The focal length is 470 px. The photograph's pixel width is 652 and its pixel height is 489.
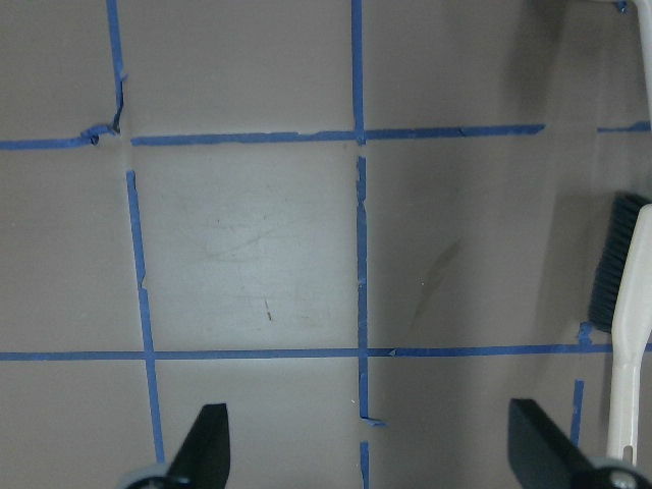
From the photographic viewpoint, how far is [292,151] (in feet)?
1.58

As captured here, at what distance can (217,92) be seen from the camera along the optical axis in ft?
1.55

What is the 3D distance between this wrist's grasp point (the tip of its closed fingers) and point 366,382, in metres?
0.39

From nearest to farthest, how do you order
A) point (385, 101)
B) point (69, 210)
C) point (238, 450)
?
point (385, 101)
point (69, 210)
point (238, 450)

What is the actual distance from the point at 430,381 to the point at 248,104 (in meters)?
0.36

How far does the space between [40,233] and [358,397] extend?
392 millimetres

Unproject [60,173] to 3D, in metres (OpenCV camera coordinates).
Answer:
(-0.281, -0.076, 0.494)

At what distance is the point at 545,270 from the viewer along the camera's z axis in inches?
19.70

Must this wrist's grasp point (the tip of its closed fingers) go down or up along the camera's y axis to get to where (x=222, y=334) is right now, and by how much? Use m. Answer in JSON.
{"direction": "down", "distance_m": 0.041}

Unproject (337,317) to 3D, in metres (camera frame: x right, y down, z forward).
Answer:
(0.010, 0.078, 0.518)

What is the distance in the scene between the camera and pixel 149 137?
1.587ft

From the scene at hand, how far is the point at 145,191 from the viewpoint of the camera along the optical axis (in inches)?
19.50

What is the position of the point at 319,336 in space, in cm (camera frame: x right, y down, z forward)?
(-1.0, 10.0, 52.3)

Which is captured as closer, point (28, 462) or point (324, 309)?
point (324, 309)

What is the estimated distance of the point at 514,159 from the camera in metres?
0.48

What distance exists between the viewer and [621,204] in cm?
48.4

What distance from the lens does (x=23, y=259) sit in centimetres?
51.4

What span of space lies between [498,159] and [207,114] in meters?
0.30

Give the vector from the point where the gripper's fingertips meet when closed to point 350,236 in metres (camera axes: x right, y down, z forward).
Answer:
(0.011, -0.067, 0.339)

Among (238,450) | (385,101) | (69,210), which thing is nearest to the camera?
(385,101)

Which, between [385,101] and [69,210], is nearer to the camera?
[385,101]

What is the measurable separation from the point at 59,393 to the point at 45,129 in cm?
29.7

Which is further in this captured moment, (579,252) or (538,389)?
(538,389)

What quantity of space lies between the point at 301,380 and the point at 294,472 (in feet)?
0.39

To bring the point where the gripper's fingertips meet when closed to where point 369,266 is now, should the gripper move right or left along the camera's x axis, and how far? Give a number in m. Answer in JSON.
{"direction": "right", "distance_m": 0.031}

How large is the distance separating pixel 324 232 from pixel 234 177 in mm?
109

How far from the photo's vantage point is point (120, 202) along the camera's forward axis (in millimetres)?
498
